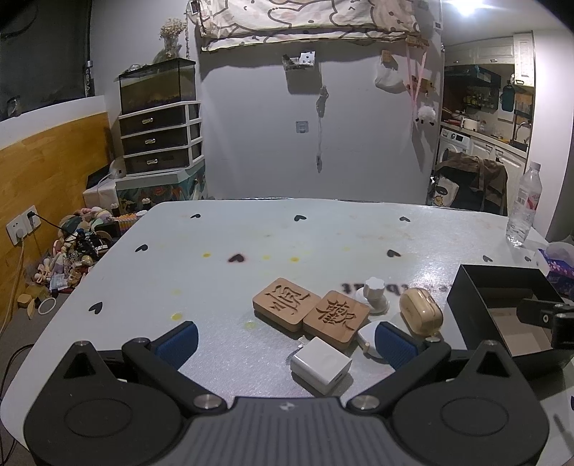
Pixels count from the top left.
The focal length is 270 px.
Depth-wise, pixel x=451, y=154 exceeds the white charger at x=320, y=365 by 763 mm.
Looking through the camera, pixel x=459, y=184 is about 1089 mm away.
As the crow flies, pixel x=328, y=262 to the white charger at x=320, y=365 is 229 mm.
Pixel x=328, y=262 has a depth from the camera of 465 mm.
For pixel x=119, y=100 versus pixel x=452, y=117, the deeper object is pixel x=452, y=117.
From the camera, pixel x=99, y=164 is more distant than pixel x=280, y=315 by 722 mm.
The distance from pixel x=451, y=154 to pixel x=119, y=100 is 1691 mm.
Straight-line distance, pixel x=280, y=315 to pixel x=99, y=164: 1318 mm.
